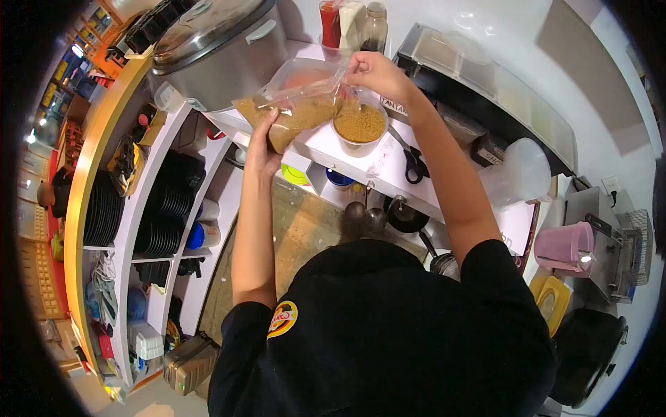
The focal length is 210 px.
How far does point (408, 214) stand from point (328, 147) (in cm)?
92.3

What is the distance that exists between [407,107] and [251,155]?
10.07 inches

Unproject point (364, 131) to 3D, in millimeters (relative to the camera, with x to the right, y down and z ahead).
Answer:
(60, -149, 389)

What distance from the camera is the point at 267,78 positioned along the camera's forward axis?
0.48m

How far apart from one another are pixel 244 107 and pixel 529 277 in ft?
2.56

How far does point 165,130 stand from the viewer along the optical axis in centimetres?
57.7

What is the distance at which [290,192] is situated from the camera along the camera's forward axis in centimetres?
137.1

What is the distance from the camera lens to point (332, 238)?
133.3cm

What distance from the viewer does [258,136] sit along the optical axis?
317 millimetres

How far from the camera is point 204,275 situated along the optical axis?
1196 mm

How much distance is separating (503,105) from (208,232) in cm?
140.1

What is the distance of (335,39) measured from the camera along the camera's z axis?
1.367ft

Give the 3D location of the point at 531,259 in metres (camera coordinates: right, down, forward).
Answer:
(0.539, 0.144, 0.381)

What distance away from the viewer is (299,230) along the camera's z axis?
1.34 metres

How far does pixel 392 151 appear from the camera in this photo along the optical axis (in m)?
0.48

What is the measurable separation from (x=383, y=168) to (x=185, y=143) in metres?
0.96

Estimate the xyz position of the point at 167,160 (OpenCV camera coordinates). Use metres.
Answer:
(-0.672, -0.188, 0.654)

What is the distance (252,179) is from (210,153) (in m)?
0.80
